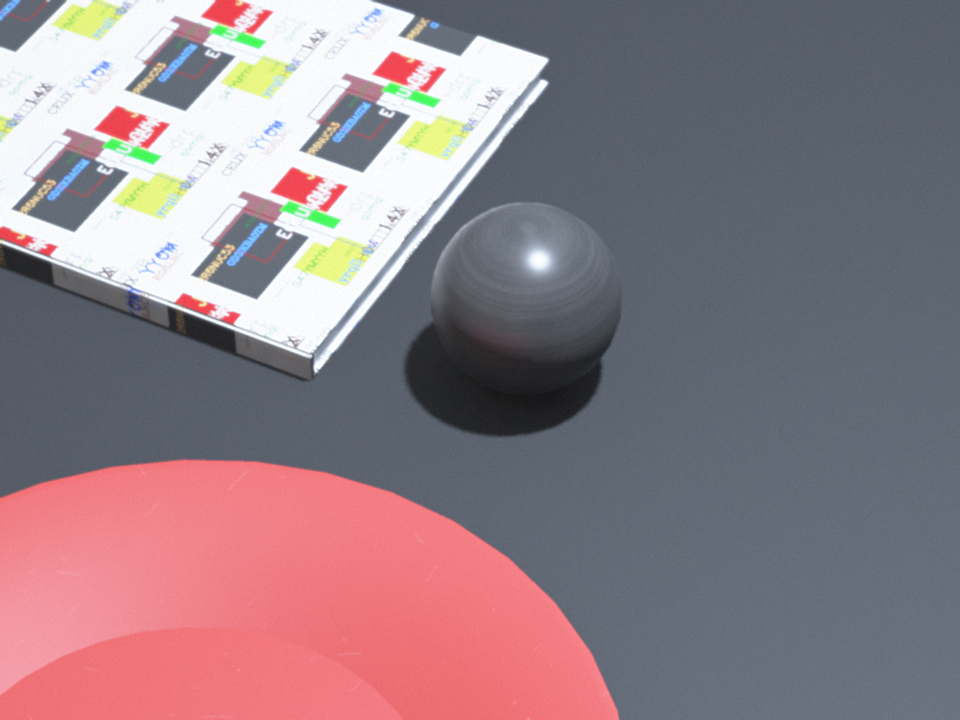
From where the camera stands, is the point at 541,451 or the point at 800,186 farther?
the point at 800,186

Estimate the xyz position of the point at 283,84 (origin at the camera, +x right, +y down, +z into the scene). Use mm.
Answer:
(-64, -90, 1019)

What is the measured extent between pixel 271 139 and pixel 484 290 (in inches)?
5.32

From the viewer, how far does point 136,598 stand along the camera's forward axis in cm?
86.4

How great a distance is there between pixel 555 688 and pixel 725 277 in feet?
0.61

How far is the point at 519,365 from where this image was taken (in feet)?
2.95

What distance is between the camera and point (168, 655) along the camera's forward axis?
2.801ft

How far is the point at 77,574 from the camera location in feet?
2.84

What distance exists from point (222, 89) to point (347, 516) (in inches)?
7.90

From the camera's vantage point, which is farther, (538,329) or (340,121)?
(340,121)

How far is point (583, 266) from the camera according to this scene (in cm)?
89.8

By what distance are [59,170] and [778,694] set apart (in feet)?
0.98

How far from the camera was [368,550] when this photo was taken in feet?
2.85

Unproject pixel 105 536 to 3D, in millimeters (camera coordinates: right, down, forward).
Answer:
(-105, 50, 873)

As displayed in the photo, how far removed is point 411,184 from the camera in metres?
0.98

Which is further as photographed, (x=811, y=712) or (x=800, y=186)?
(x=800, y=186)

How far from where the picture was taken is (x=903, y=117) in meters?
1.02
